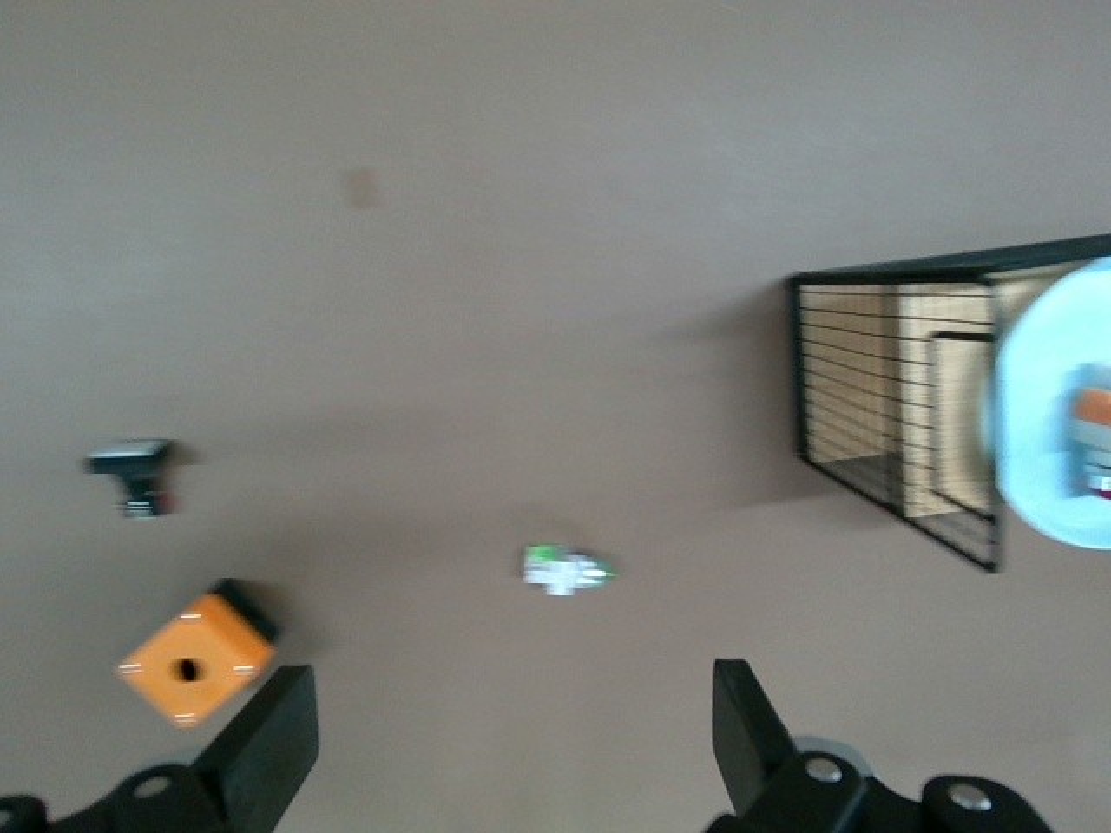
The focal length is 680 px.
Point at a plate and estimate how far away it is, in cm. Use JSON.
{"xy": [1058, 408], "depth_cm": 41.1}
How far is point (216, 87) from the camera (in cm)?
49.1
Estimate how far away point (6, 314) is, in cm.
51.5
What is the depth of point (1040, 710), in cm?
64.5
